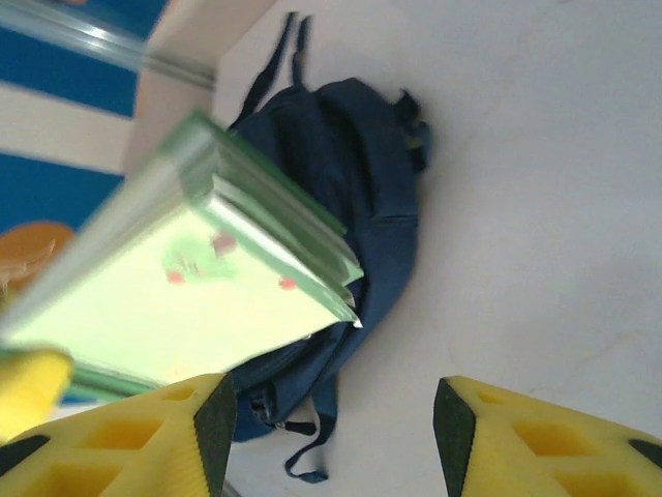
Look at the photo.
**Question:** Need depth of pixel (77, 321) from the camera. Give it in meters.
**Answer:** Roughly 0.16 metres

**Question:** Does pixel (208, 364) lie farther from the camera than pixel (365, 30)?
**Answer:** No

**Question:** Can you estimate how far pixel (208, 364) is from pixel (491, 97)? Give it in meters.
**Answer:** Roughly 0.26 metres

**Question:** Roughly how far is pixel (365, 30) from pixel (428, 201) in the actual scene? Give it in meters.
**Answer:** Roughly 0.22 metres

**Question:** At what distance from the camera does pixel (467, 182) appear? Give it in meters.
**Answer:** Roughly 0.30 metres

**Question:** Pixel (77, 321) and pixel (467, 182): distance? Give it in meters.
**Answer:** Roughly 0.26 metres

**Question:** For this image, determine the depth of pixel (491, 97). Give it in meters.
**Answer:** Roughly 0.29 metres

